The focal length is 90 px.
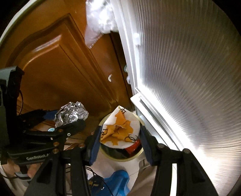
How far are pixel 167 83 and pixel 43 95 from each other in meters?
0.274

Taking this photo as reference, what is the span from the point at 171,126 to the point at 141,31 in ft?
0.636

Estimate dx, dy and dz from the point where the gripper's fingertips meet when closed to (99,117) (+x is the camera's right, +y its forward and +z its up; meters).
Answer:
(-0.103, 0.312, -0.035)

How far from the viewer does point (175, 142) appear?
190mm

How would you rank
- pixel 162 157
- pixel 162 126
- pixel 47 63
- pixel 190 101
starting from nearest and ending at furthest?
pixel 162 157 → pixel 190 101 → pixel 47 63 → pixel 162 126

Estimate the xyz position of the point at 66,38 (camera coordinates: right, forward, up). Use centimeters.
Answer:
(-10.0, 11.8, 12.0)

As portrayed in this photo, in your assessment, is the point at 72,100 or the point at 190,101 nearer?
the point at 190,101

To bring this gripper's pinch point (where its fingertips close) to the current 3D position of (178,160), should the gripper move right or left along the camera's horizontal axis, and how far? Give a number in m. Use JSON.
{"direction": "right", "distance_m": 0.051}

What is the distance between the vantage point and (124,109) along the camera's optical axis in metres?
0.124

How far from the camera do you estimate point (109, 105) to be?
39.7 centimetres

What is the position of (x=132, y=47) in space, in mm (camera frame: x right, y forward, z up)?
(20, 132, 92)

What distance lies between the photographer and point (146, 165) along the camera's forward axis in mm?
367

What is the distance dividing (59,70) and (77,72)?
4.6 cm

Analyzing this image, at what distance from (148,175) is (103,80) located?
40.3 cm

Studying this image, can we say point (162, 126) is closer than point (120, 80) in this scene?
Yes

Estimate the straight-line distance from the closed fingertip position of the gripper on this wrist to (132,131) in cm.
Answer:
2.7

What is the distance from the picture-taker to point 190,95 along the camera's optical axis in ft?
0.325

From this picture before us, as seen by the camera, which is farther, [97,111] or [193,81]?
[97,111]

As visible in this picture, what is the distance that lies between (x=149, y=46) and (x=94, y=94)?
0.744ft

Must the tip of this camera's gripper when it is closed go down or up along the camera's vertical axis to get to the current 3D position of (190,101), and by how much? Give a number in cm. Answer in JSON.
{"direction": "up", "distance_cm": 3.9}

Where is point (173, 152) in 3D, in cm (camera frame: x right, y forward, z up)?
(5.0, 6.8, -4.6)

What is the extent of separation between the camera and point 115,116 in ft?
0.385

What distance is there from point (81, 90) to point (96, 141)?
0.655ft

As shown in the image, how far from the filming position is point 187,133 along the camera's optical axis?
146 millimetres

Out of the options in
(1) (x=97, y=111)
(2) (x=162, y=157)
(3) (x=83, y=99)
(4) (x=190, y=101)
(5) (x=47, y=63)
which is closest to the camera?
(2) (x=162, y=157)

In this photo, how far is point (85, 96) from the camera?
0.277m

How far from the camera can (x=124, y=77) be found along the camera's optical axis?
0.302 m
